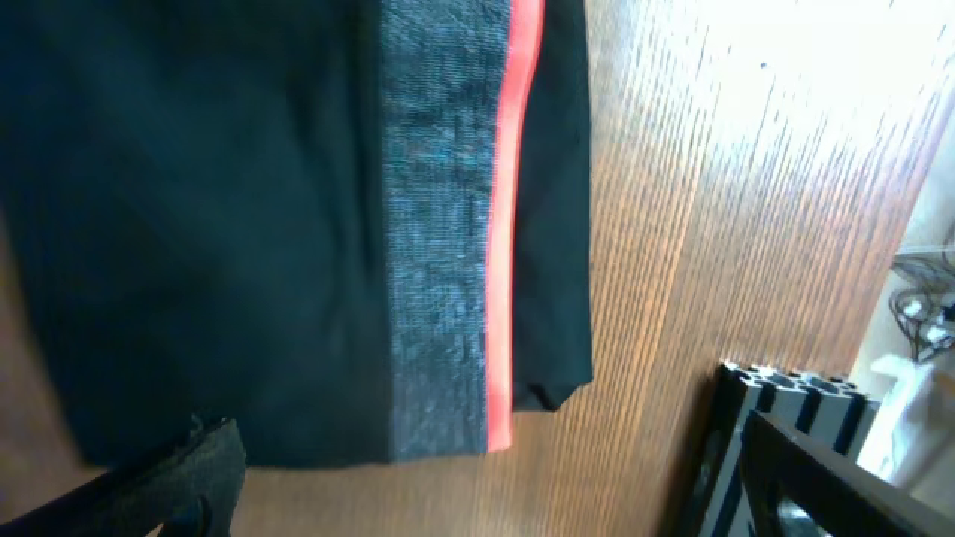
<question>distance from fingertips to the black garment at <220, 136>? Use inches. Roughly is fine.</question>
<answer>Looks like 6 in.</answer>
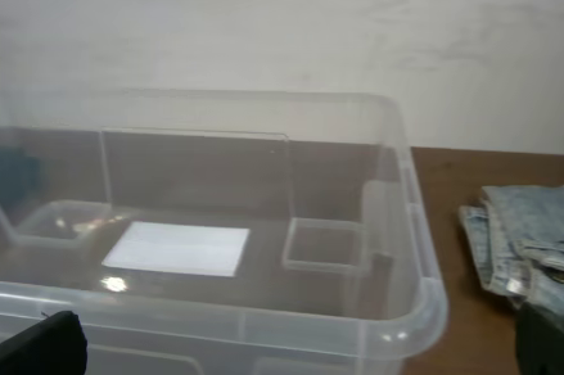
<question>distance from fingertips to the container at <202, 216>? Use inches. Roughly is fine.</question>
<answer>Looks like 14 in.</answer>
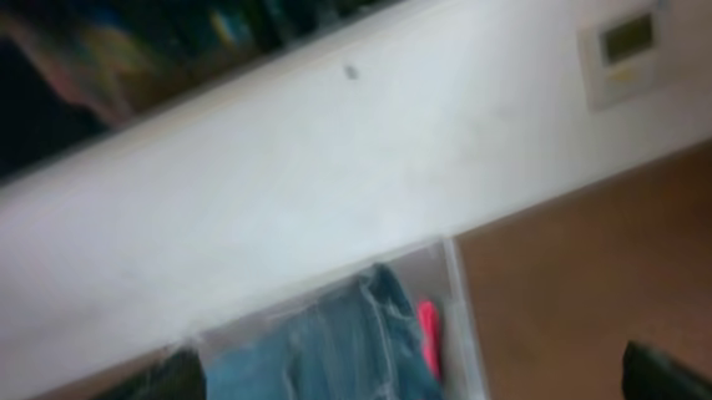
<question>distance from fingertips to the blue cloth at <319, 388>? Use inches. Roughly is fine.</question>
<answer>Looks like 14 in.</answer>
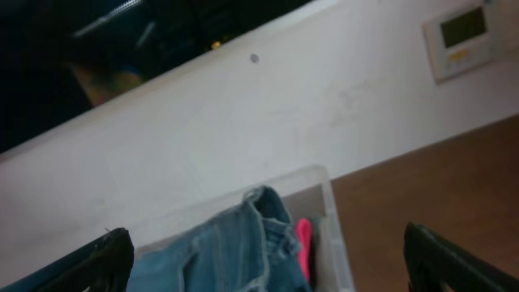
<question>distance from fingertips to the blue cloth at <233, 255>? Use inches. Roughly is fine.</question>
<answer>Looks like 10 in.</answer>
